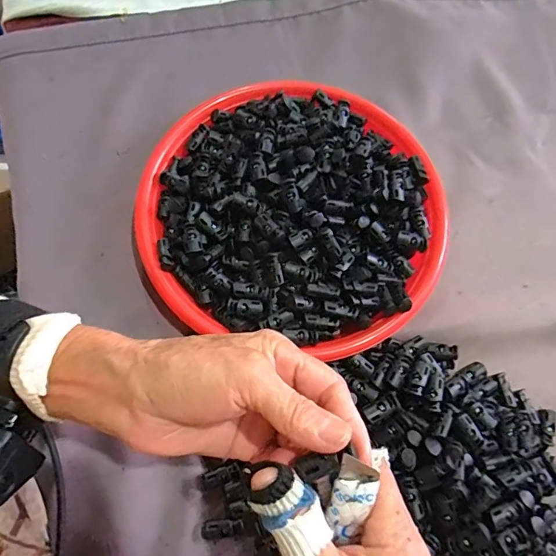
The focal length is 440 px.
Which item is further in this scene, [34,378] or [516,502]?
[516,502]

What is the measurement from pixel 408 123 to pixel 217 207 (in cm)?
21.6

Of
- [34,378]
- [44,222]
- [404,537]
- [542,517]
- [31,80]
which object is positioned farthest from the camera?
[31,80]

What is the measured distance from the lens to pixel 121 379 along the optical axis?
20.6cm

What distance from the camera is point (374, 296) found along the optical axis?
346mm

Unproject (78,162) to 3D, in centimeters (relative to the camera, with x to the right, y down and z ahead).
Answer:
(-18.2, -10.5, 40.0)

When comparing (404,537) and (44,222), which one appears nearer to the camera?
(404,537)

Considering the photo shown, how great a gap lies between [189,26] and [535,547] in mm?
551

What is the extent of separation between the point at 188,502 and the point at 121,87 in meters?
0.377

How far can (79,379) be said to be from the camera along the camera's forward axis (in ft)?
0.704

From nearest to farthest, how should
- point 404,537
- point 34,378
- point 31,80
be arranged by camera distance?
point 404,537
point 34,378
point 31,80

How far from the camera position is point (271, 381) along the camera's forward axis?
0.647 feet

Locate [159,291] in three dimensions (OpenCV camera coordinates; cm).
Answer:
(-9.3, 1.0, 34.4)

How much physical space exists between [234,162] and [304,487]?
26.9 centimetres

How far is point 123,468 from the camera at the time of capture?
1.033 feet

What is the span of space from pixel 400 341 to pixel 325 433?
17.1cm

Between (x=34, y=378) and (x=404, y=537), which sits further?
(x=34, y=378)

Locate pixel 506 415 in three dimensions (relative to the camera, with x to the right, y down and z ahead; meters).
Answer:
(0.172, 0.103, 0.329)

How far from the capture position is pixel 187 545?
1.004 ft

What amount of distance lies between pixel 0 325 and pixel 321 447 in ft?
0.552

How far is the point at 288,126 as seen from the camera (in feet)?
1.272

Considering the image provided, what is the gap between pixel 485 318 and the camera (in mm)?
368

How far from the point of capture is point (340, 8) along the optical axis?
46.5 cm
